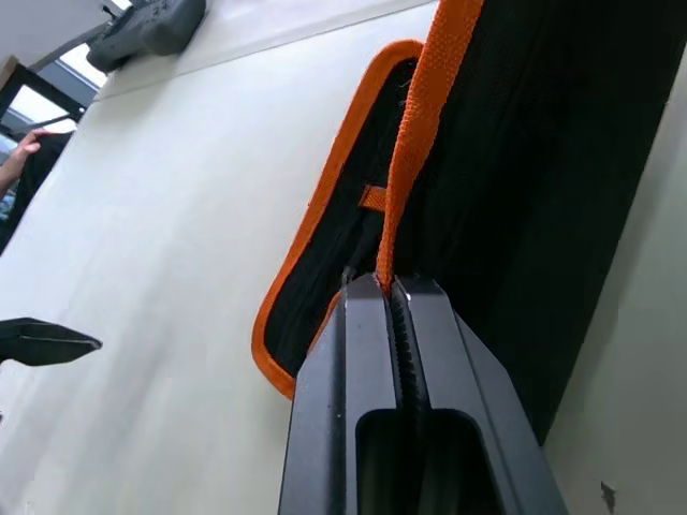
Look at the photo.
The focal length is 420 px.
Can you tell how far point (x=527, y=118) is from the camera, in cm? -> 11.2 centimeters.
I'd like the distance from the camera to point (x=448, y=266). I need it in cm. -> 10.8 centimeters.
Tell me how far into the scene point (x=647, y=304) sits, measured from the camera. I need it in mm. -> 108 millimeters.
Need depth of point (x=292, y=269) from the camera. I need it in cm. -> 17.8 centimeters.
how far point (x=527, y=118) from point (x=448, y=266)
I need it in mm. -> 45 millimeters.
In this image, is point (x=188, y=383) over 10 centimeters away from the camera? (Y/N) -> Y.
